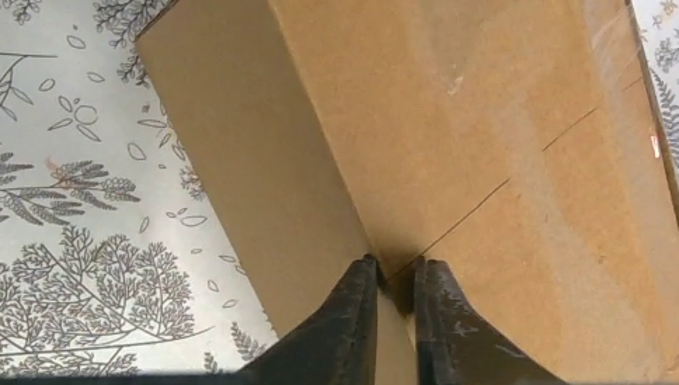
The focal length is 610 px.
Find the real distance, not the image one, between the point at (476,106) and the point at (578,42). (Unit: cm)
4.1 centimeters or so.
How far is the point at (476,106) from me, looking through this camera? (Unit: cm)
Looks like 15.3 centimeters.
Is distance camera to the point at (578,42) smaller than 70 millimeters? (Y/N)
N.
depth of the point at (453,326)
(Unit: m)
The camera is 0.094 meters from the point at (453,326).
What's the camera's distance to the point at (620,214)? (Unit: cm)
The point at (620,214) sits about 18.0 centimeters away.
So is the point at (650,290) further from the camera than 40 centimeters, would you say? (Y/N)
N.
